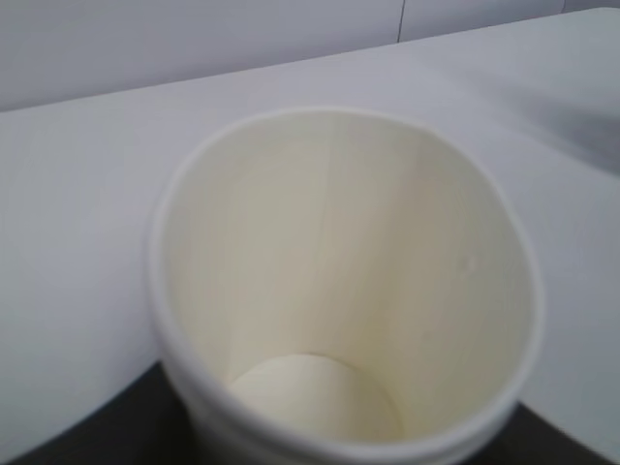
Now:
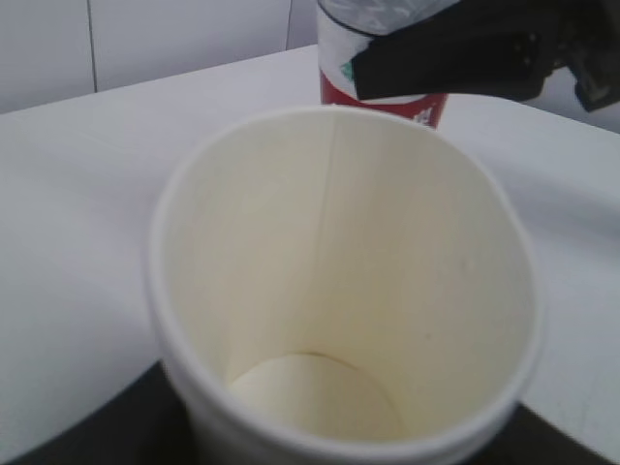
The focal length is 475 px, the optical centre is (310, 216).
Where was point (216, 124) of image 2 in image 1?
[513, 72]
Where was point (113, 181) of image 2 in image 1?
[435, 110]
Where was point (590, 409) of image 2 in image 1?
out of view
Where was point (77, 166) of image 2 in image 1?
[402, 96]
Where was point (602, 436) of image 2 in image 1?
out of view
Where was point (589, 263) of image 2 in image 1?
out of view
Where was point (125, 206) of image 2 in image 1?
[450, 130]
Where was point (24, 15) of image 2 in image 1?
out of view
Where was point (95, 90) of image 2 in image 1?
[397, 41]
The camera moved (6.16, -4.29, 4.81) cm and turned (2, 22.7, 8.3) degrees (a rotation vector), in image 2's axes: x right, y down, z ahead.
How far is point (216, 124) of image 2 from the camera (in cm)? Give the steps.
Same point in image 1: (513, 72)
Lens distortion: small
Without the rotation = (513, 72) rotated by (-2, -22.7, -8.3) degrees = (294, 87)
Parallax in x = 294 - 216 = 78 px
Pixels from centre = 294 - 310 = -16 px
Depth = (focal length · move right - pixels from centre · move ahead) / parallax = (475 · 6.16 - (-16) · 4.81) / 78 = (2926 - (-76.96)) / 78 = 3002.96 / 78 = 38.5 cm
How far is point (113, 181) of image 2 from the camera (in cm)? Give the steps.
Same point in image 1: (435, 110)
Lens distortion: small
Without the rotation = (435, 110) rotated by (-2, -22.7, -8.3) degrees = (229, 126)
Parallax in x = 229 - 113 = 116 px
Pixels from centre = 229 - 310 = -81 px
Depth = (focal length · move right - pixels from centre · move ahead) / parallax = (475 · 6.16 - (-81) · 4.81) / 116 = (2926 - (-389.61)) / 116 = 3315.61 / 116 = 28.6 cm
